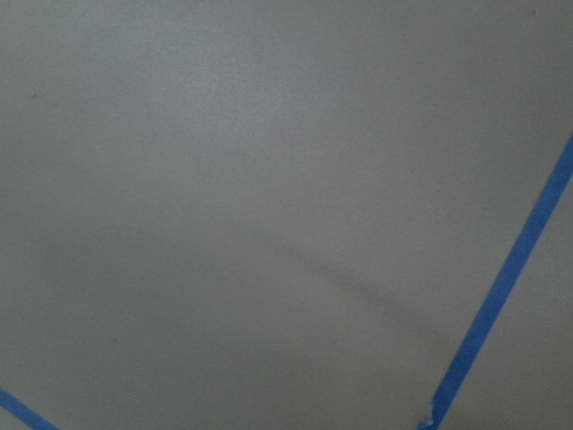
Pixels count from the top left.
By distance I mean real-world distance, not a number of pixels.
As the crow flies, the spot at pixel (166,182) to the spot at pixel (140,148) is 30 mm.
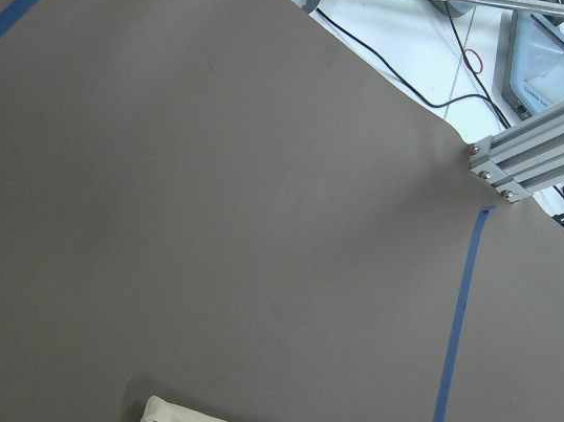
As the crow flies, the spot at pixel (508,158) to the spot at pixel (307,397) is 291 mm.
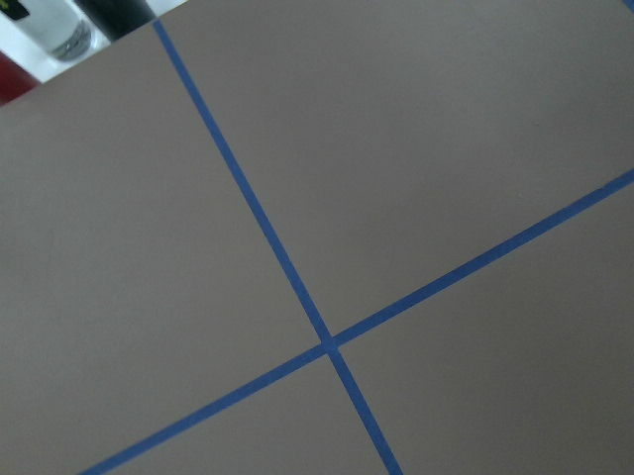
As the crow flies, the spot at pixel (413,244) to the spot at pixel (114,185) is 294 mm.
